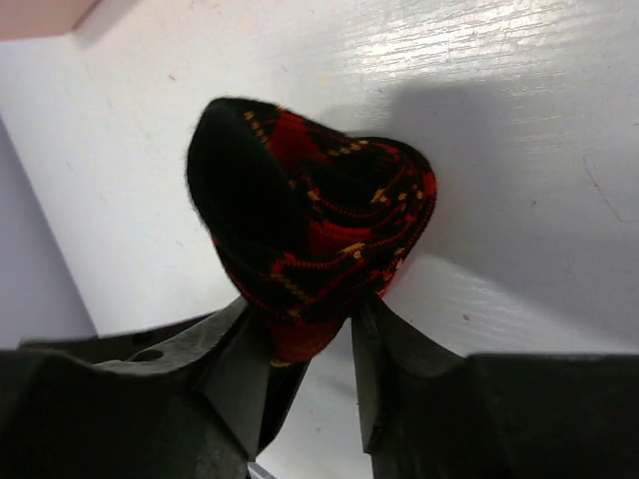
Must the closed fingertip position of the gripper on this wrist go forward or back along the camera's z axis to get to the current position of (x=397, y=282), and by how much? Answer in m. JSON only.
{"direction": "forward", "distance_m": 0.029}

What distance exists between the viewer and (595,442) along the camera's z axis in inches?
1.15

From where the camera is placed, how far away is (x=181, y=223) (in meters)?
0.30

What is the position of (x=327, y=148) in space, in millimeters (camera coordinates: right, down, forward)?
(0, -26, 116)

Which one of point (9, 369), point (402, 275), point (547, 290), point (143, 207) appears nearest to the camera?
point (9, 369)

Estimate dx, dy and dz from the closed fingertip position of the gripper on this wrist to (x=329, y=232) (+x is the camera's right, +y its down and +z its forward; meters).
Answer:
(0.006, -0.020, -0.039)

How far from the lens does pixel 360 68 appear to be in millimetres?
149

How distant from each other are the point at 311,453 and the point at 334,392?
9.3 centimetres

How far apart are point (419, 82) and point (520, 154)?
4.2cm

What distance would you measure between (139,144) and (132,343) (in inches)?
7.65

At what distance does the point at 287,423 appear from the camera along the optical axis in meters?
0.31

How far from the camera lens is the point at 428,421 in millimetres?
51

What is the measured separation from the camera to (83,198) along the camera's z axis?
1.456 ft

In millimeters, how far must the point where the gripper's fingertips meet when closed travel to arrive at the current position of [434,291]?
54

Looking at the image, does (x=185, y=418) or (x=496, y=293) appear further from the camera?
(x=496, y=293)

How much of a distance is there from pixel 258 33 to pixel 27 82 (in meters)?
0.39

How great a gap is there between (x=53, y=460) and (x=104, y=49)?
0.32 metres

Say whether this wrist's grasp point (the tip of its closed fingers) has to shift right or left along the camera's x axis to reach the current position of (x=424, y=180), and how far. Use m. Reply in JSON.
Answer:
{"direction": "right", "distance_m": 0.040}

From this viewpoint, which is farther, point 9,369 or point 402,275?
point 402,275

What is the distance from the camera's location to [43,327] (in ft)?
2.14

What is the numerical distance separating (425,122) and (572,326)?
0.286ft

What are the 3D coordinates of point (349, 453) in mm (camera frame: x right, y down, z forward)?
(15, 147, 264)

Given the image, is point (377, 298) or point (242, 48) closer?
point (377, 298)

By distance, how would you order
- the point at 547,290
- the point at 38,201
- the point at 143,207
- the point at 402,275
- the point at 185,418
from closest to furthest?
1. the point at 185,418
2. the point at 547,290
3. the point at 402,275
4. the point at 143,207
5. the point at 38,201

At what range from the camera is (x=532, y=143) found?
0.392ft

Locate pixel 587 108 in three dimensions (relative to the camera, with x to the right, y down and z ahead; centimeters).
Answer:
(7.2, -3.6, 10.7)

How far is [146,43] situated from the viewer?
24.0cm
